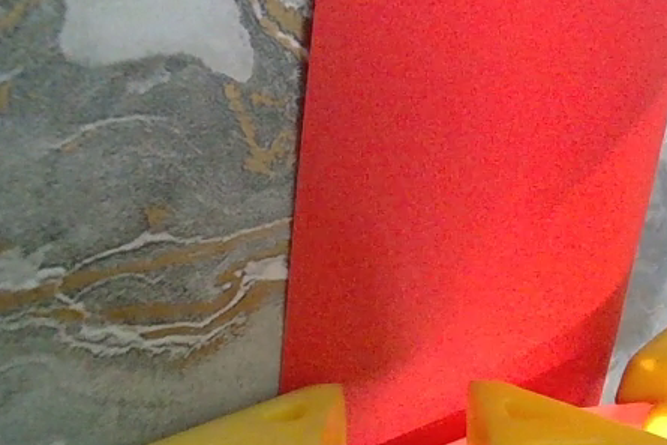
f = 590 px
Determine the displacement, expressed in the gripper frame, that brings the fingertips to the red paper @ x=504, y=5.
right by 1.7 centimeters, up by 5.7 centimeters and forward by 3.6 centimeters
